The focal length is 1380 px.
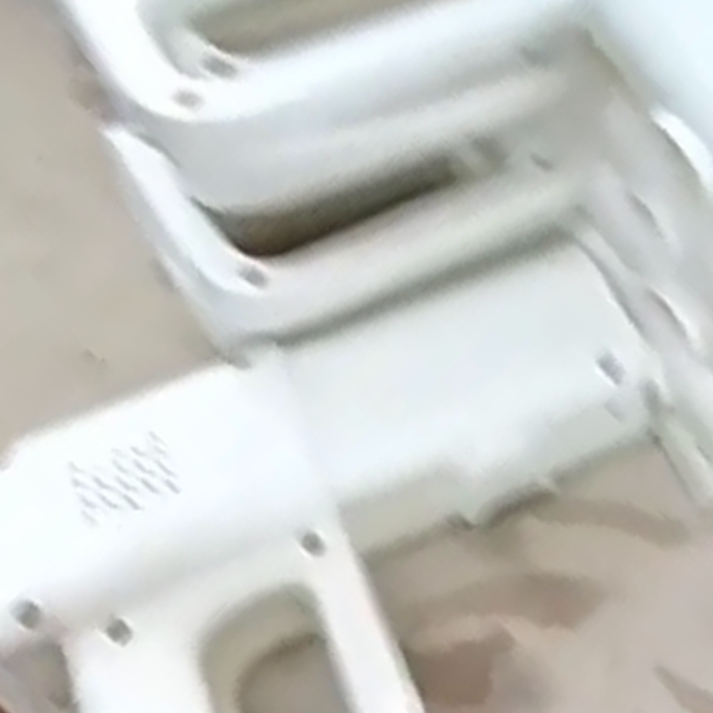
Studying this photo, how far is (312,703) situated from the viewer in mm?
438

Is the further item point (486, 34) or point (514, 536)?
point (514, 536)

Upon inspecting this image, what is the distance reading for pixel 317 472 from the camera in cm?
41.4

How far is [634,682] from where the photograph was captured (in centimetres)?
43.9

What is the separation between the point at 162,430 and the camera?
0.414m

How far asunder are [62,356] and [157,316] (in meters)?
0.036

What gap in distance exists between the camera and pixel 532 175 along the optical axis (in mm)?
436

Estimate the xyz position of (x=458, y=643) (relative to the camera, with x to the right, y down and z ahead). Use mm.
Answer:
(33, 91, 444)

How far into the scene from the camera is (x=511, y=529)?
46.2 cm

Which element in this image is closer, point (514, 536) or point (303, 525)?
point (303, 525)

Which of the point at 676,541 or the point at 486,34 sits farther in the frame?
the point at 676,541

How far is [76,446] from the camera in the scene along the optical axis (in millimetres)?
412

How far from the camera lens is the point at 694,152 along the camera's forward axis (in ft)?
1.125

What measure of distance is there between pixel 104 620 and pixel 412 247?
144mm

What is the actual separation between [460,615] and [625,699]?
59 mm

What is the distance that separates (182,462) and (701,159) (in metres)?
0.173

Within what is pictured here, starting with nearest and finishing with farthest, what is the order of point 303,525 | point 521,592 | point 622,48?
1. point 622,48
2. point 303,525
3. point 521,592

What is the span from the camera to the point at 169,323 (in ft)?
1.700

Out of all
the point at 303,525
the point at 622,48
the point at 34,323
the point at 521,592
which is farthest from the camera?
the point at 34,323

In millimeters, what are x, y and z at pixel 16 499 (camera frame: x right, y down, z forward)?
(-95, 40, 407)

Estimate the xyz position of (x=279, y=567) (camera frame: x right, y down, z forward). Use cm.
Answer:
(-2.2, 6.1, 40.9)

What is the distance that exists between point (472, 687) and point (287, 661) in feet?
0.191

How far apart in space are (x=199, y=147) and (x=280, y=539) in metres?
0.118
